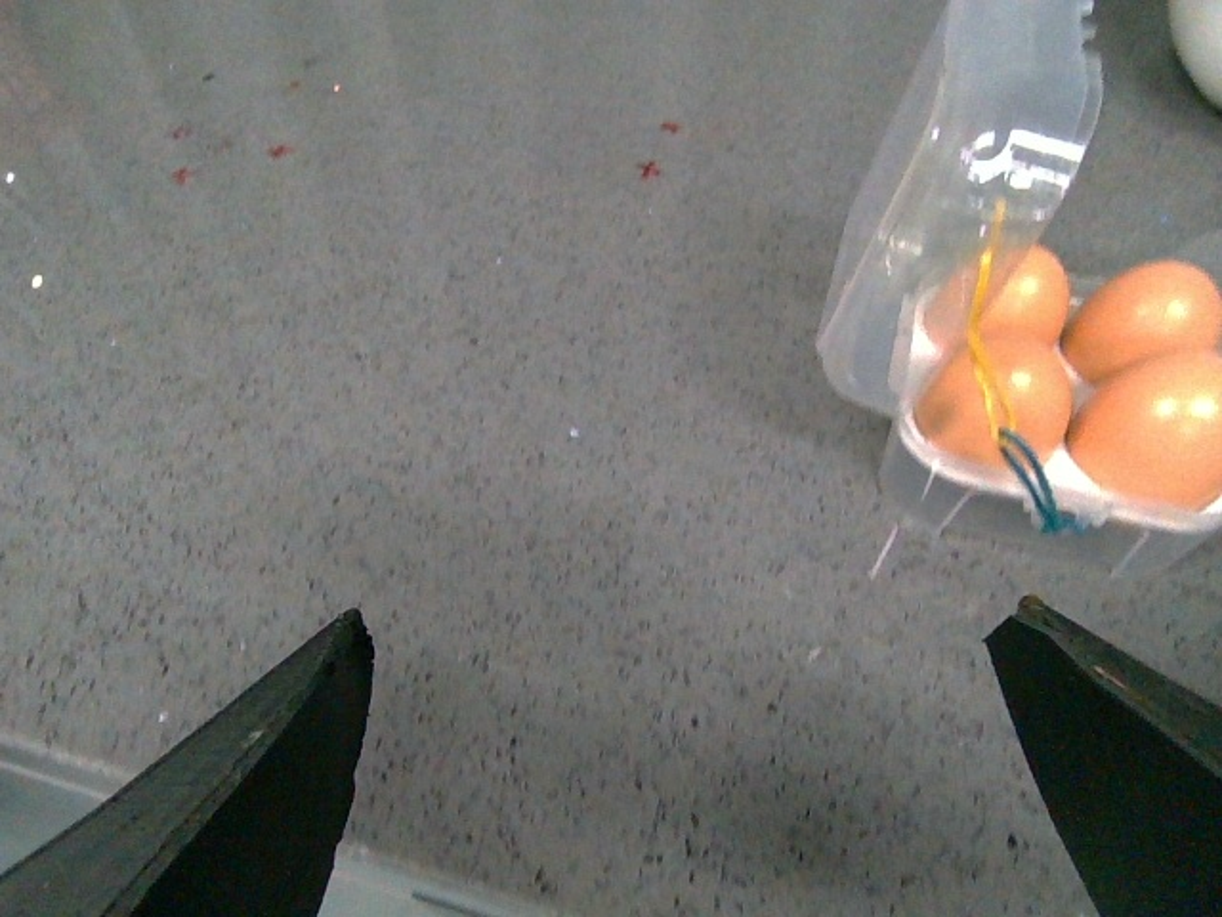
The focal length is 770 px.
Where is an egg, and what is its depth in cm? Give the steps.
Pixel: (1148, 430)
Edges: (1144, 363), (1144, 499)
Span in pixels = 499 - 363 = 136 px
Real span ~ 4.0 cm
Distance = focal length * real span / span in pixels = 770 * 4.0 / 136 = 22.6 cm
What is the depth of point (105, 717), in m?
0.213
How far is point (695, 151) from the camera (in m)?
0.398
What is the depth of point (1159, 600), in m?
0.229
